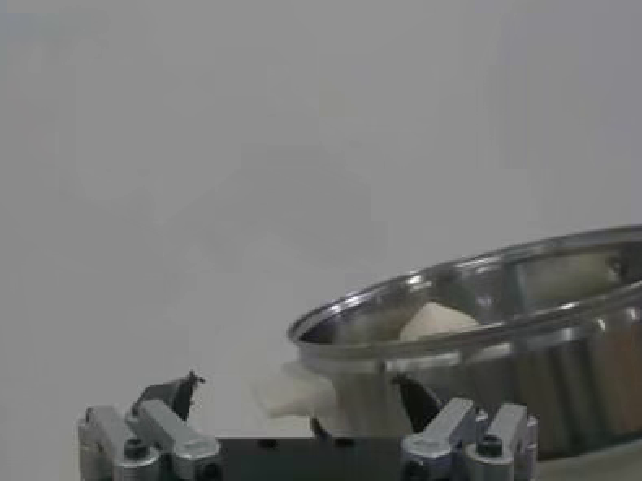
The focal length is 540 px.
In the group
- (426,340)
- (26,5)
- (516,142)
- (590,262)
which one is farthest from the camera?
(516,142)

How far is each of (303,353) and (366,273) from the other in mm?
385

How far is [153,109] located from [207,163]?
0.09 metres

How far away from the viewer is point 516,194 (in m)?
0.76

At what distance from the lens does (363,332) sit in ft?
1.59

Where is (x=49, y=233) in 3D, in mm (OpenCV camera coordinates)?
(-343, -10, 645)

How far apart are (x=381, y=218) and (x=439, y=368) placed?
452mm

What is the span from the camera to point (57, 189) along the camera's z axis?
645 mm

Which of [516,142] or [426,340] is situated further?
[516,142]

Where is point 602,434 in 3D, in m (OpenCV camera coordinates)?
(0.137, 0.095, 0.270)

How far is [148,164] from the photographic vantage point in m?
0.67

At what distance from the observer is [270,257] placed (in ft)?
2.30

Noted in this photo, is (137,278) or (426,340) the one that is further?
(137,278)

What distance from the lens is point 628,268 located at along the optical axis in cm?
44.0

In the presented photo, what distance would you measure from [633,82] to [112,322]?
77.3 cm

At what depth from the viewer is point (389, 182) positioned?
0.72 m

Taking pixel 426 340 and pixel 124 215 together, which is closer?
pixel 426 340

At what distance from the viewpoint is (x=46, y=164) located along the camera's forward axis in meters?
0.64

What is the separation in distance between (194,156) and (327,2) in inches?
10.27

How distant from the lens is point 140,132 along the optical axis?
0.66 m

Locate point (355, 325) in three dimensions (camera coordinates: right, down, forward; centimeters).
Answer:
(3.0, 7.7, 48.4)

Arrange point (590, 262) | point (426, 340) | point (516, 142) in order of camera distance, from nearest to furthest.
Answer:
1. point (426, 340)
2. point (590, 262)
3. point (516, 142)

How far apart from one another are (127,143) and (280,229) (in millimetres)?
223
